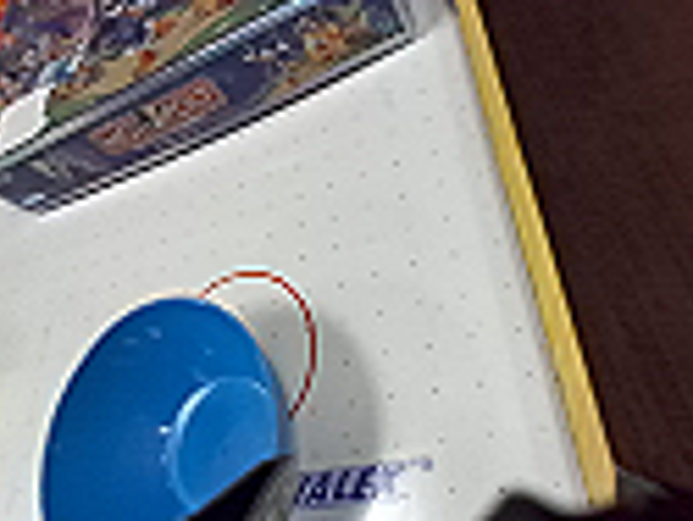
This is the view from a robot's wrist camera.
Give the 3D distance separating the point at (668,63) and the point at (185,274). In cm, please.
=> Close to 113.6 cm.
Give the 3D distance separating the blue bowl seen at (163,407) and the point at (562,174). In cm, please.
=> Close to 98.0 cm.
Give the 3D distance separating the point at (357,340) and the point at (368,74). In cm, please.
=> Close to 19.3 cm.
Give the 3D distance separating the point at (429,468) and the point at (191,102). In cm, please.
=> Close to 30.0 cm.
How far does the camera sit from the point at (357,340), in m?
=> Its depth is about 0.295 m.
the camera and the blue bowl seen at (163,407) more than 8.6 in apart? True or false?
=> true
